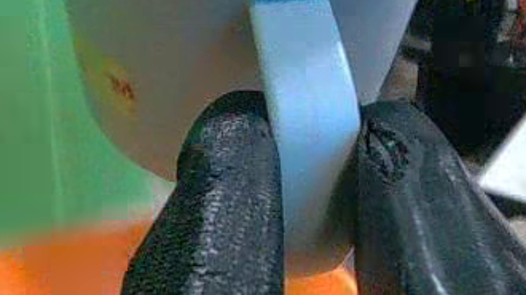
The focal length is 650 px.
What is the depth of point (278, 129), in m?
0.082
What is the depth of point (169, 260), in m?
0.063
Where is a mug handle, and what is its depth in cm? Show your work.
Position in the image: (303, 58)
Edge pixels: (275, 135), (359, 123)
Apparent size = sqrt((359 - 275)**2 + (135 - 123)**2) = 85 px
True size ~ 1.1 cm
Depth = focal length * true size / apparent size = 650 * 1.1 / 85 = 8.4 cm
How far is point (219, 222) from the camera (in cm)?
6.5
